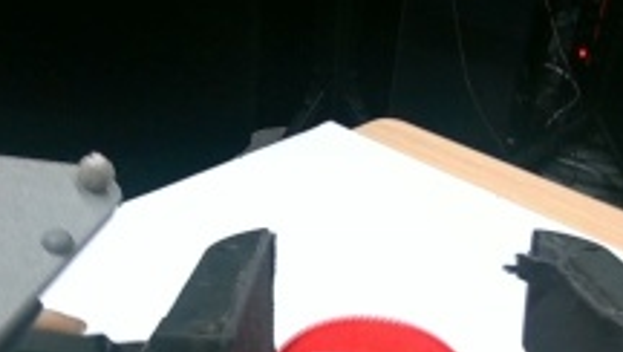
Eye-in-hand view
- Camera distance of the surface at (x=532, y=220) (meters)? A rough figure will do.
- 0.50 meters
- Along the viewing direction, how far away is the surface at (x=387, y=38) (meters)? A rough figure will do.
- 1.58 meters
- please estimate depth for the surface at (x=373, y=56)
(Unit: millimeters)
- 1613 millimeters
